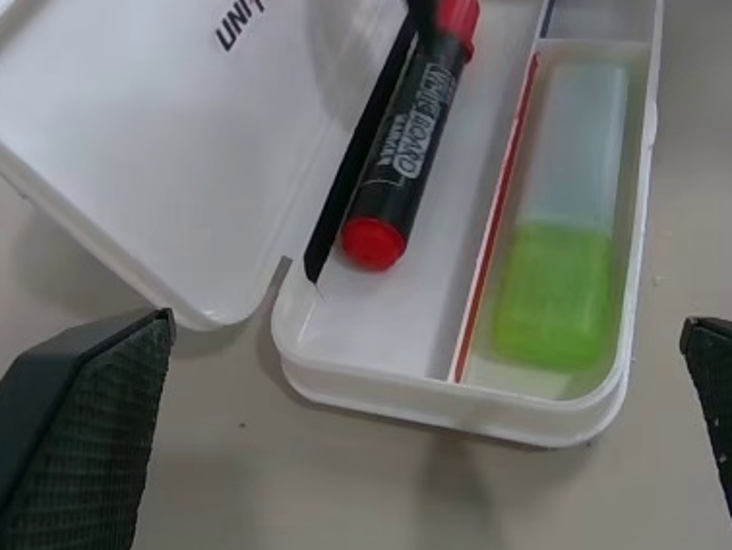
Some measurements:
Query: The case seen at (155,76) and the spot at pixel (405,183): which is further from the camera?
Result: The spot at pixel (405,183).
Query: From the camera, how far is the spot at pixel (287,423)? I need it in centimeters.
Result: Approximately 19.2 cm.
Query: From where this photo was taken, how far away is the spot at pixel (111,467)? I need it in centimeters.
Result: Approximately 8.0 cm.
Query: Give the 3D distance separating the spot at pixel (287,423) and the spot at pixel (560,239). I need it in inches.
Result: Approximately 3.3 in.
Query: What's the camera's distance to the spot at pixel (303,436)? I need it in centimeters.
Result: Approximately 18.9 cm.
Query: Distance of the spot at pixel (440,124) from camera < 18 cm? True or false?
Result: False.
